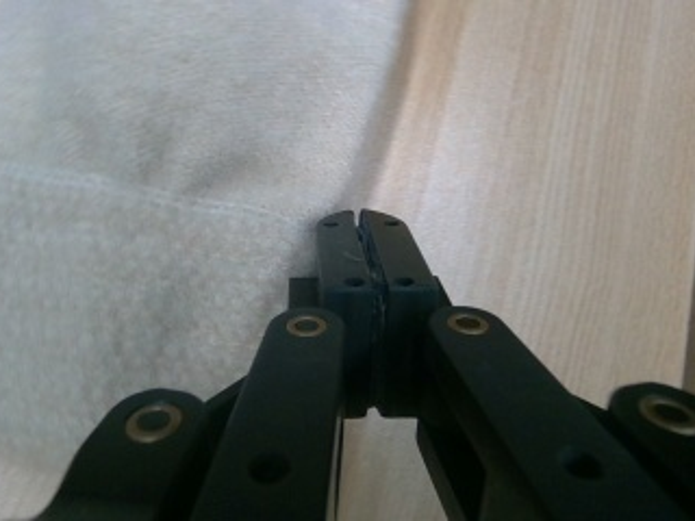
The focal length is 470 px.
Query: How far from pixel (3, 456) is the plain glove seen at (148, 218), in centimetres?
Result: About 6.0cm.
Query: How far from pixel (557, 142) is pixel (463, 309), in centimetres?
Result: About 7.8cm.
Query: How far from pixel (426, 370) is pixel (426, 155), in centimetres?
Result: About 6.4cm.
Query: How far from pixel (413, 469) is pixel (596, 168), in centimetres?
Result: About 9.5cm.
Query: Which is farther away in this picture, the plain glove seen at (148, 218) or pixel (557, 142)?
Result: Pixel (557, 142).
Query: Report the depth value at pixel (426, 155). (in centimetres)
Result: About 12.4cm.
